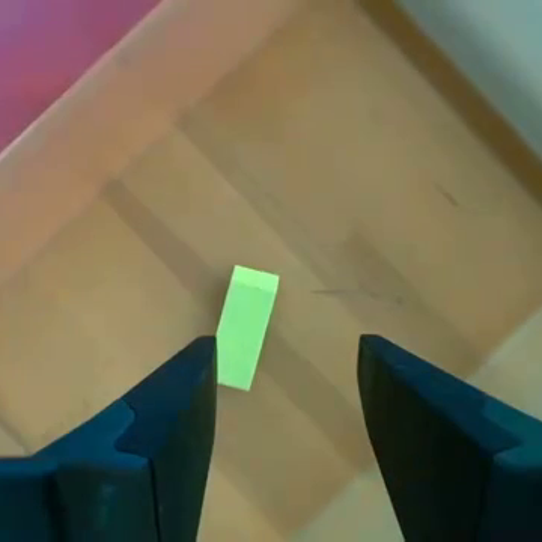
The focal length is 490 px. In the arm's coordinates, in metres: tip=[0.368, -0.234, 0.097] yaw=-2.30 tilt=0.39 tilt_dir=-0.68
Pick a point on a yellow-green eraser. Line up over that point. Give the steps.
Yellow-green eraser: at (246, 325)
Going straight down, the gripper lands at: (277, 322)
Offset right in the image ≈ -0.013 m
Offset up in the image ≈ -0.001 m
Image right, in the arm's axes = (cos(yaw), sin(yaw)) = (cos(-2.30), sin(-2.30)) = (-0.666, -0.746)
Image up, in the arm's axes = (-sin(yaw), cos(yaw)) = (0.746, -0.666)
Move = offset right × image right + offset up × image up = -0.013 × (-0.666, -0.746) + (-0.001) × (0.746, -0.666) = (0.008, 0.010) m
Target = tip + move = (0.368, -0.234) + (0.008, 0.010) = (0.376, -0.224) m
Length of the move = √(0.008² + 0.010²) = 0.013 m
Lined up to begin with (within 0.02 m)? 0.013 < 0.02, so yes
